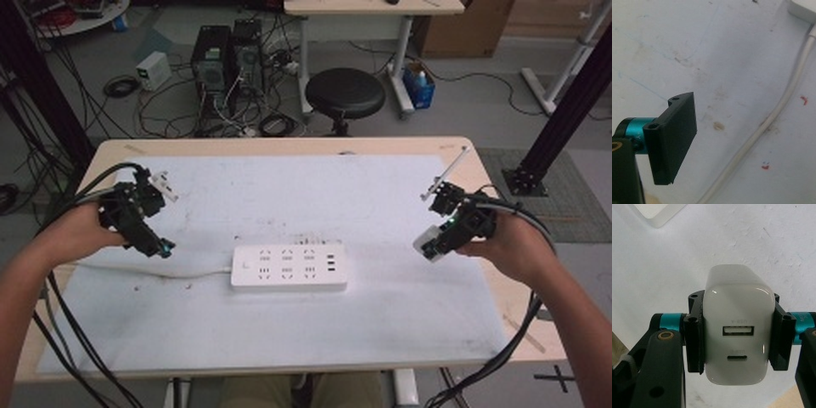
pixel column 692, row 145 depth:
10.2 inches
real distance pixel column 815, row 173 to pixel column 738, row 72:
6.2 inches
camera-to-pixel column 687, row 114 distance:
4.0 inches
